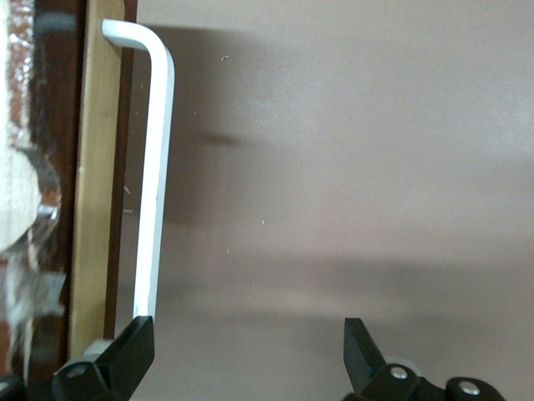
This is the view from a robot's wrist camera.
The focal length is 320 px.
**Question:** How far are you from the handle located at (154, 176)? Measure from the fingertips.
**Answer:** roughly 8.8 cm

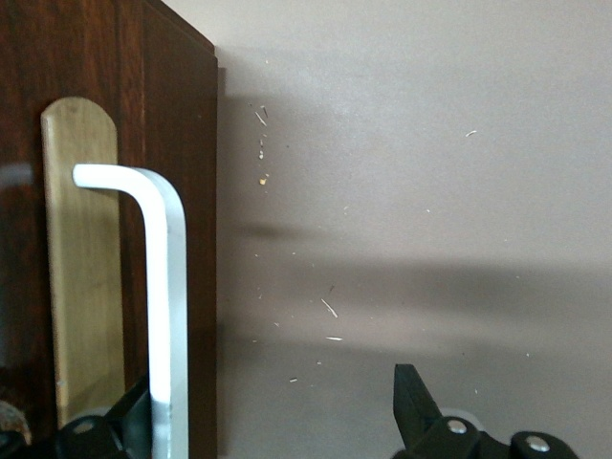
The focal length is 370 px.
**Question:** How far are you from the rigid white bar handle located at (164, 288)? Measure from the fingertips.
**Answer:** roughly 7.6 cm

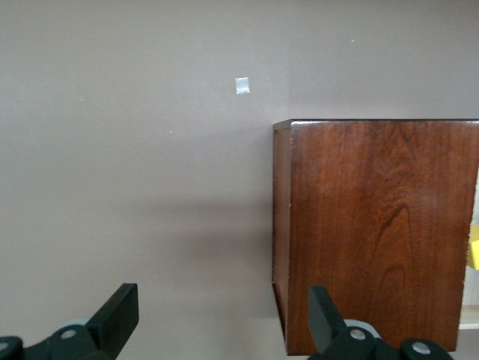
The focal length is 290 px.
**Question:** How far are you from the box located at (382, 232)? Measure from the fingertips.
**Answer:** roughly 30.8 cm

